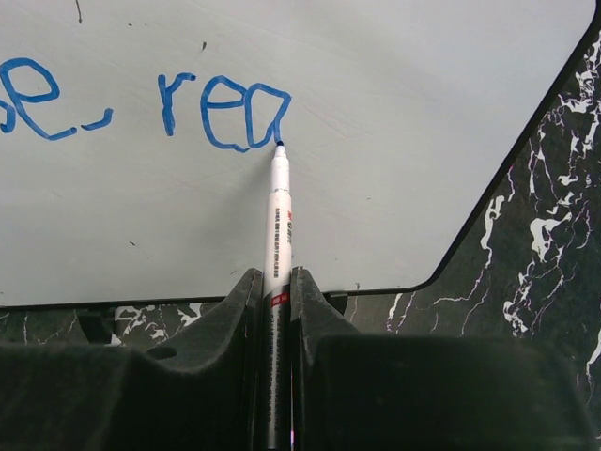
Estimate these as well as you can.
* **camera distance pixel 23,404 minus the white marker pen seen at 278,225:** -122 millimetres
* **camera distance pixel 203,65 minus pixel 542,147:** -226 millimetres
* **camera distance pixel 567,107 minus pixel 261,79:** 231 millimetres
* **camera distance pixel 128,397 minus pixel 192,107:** -128 millimetres
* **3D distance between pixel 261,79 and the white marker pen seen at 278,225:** 59 millimetres
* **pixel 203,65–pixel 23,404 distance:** 144 millimetres
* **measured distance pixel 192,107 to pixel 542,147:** 345 millimetres
